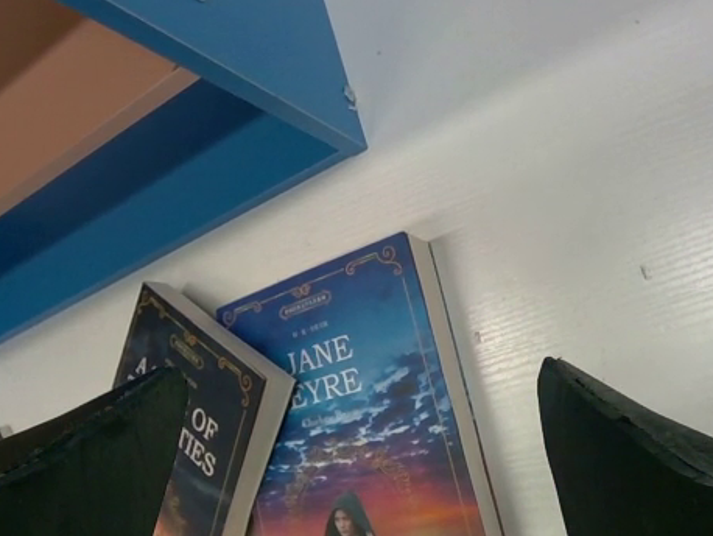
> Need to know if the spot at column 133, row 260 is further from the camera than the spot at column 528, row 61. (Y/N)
Y
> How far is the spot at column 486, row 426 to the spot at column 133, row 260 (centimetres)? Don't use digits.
twenty-nine centimetres
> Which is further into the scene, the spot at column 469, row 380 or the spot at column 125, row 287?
the spot at column 125, row 287
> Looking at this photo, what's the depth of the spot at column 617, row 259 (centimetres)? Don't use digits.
twenty-nine centimetres
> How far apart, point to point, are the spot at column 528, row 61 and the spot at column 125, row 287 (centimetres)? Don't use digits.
thirty-three centimetres
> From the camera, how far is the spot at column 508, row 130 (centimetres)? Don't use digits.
thirty-three centimetres
